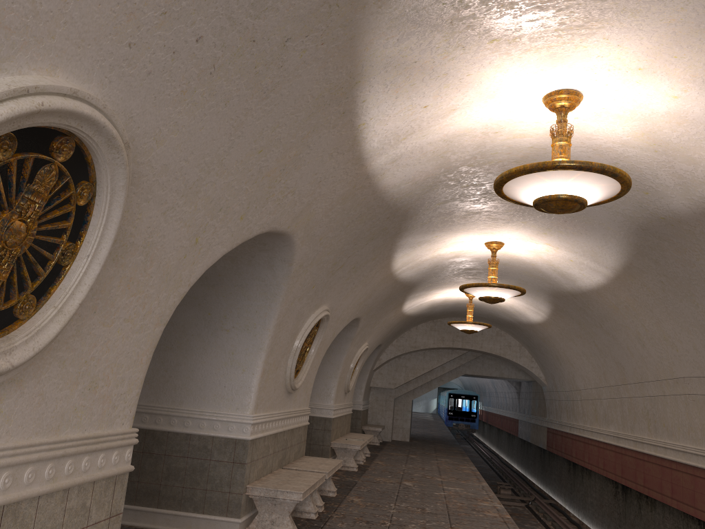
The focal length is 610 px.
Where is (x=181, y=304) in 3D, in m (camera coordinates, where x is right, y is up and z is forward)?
(-1.82, -0.42, 6.49)

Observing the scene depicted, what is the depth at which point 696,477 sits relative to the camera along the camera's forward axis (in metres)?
8.45

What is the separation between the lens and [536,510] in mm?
15533

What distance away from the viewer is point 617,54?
420 cm

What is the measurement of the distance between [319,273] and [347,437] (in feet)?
25.9

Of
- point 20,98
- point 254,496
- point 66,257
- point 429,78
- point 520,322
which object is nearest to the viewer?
point 20,98

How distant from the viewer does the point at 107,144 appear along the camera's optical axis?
2542 millimetres

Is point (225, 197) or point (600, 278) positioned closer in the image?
point (225, 197)

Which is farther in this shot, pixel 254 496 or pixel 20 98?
pixel 254 496

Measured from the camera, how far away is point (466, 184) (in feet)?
22.2

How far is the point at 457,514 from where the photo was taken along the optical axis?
8552mm

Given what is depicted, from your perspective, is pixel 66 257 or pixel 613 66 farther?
pixel 613 66

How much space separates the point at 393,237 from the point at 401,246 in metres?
0.66

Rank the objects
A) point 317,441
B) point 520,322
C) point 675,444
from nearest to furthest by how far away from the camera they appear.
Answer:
point 675,444 → point 317,441 → point 520,322

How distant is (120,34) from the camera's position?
235cm

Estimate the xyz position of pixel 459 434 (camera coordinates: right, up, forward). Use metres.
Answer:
(7.38, -11.75, 42.08)

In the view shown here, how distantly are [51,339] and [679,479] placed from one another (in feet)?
30.4

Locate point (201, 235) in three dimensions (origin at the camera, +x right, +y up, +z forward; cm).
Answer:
(-97, 19, 392)

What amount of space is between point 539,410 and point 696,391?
40.3ft

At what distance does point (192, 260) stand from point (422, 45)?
6.61 ft

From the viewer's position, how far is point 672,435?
932cm

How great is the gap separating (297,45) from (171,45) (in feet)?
2.69

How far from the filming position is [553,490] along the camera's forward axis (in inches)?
696
